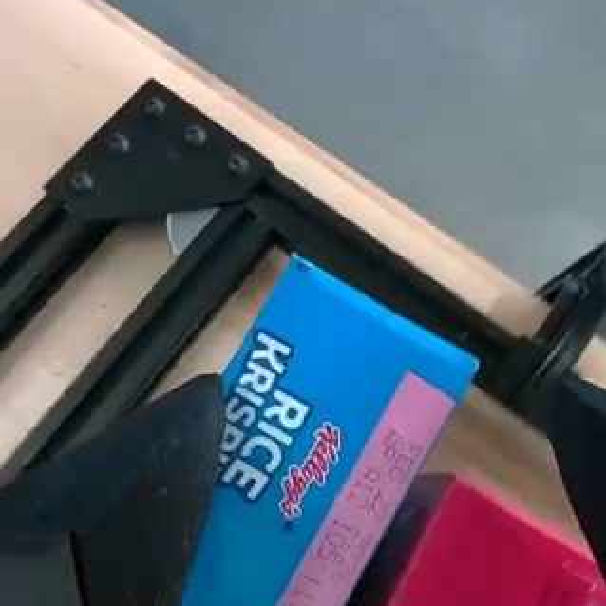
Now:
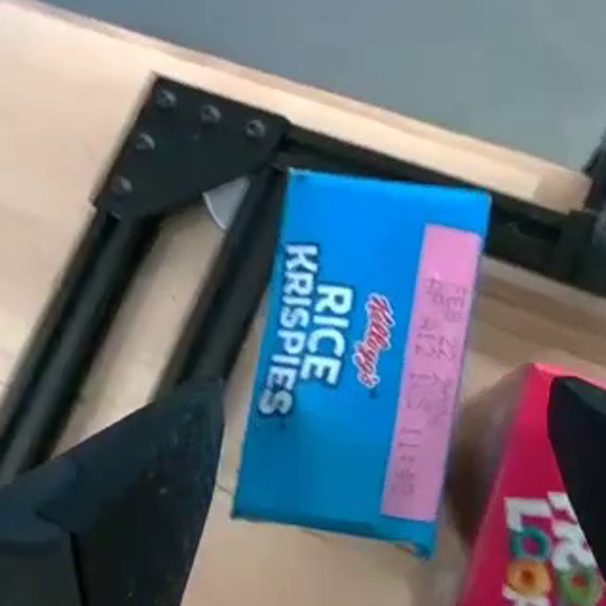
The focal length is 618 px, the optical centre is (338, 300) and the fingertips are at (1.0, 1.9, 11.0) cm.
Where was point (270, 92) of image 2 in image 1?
[258, 127]
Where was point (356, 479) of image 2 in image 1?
out of view
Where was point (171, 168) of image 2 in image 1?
[141, 178]
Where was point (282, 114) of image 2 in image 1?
[266, 156]
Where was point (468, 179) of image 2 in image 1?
[429, 273]
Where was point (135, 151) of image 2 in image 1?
[108, 148]
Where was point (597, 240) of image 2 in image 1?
[541, 373]
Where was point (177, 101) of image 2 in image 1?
[165, 112]
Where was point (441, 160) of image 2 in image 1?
[407, 245]
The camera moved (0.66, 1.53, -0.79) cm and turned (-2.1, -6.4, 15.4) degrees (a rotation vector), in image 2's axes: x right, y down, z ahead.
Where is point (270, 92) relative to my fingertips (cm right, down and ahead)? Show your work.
Match in image 1: (258, 127)
Lens distortion: small
Corrected for the turn = (258, 127) rotated by (2.1, 6.4, -15.4) degrees = (280, 123)
Disparity in y = 123 - 92 = 31 px
Pixels from centre = 123 - 300 = -177 px
Depth = (focal length * move down - pixels from centre * move ahead) / disparity = (618 * 1.53 - (-177) * (-0.79)) / 31 = (945.54 - 139.83) / 31 = 805.71 / 31 = 26.0 cm
Right of the camera = (x - centre x) * depth / focal length = (270 - 338) * 26.0 / 618 = -2.9 cm
Down from the camera = (y - centre y) * depth / focal length = (92 - 300) * 26.0 / 618 = -8.8 cm
From the fingertips = (right, down, depth) - fingertips = (-2.9, -8.8, 26.0) - (1.0, 1.9, 11.0) = (-3.9, -10.7, 15.0) cm
Would the fingertips close on that exact spot? no
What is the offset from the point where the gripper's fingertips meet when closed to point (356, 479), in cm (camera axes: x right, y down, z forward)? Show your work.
Match in image 1: out of view, so can't triangulate
Depth by eye: about 11.0 cm
Right of the camera = (x - centre x) * depth / focal length = (356 - 338) * 11.0 / 618 = 0.3 cm
Down from the camera = (y - centre y) * depth / focal length = (479 - 300) * 11.0 / 618 = 3.2 cm
From the fingertips = (right, down, depth) - fingertips = (0.3, 3.2, 11.0) - (1.0, 1.9, 11.0) = (-0.7, 1.3, 0.0) cm
Would the fingertips close on that exact spot? maybe
